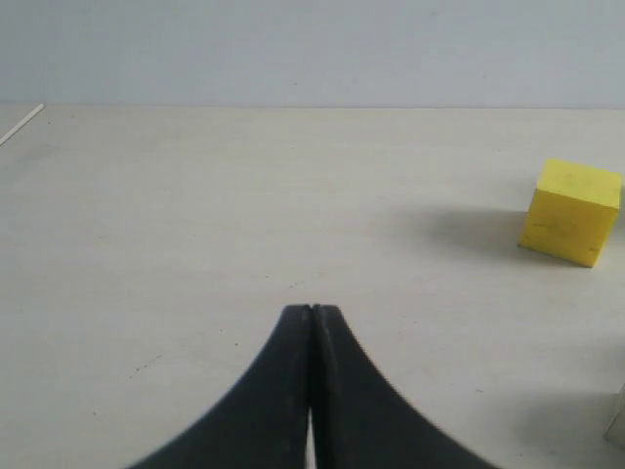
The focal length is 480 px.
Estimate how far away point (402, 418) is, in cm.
7.1
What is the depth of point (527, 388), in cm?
30.9
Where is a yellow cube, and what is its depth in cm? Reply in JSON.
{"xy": [576, 202], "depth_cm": 38.2}
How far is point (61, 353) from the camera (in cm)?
32.7
